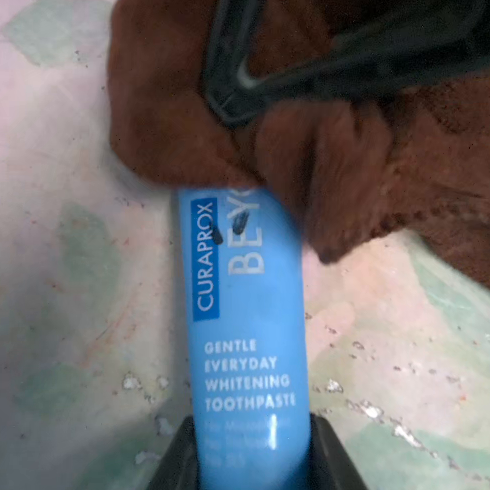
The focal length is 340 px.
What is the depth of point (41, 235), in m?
0.109
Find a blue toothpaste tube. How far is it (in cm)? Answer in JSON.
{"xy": [245, 324], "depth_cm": 8.0}
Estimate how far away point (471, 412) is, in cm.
10.0
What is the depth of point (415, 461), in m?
0.097
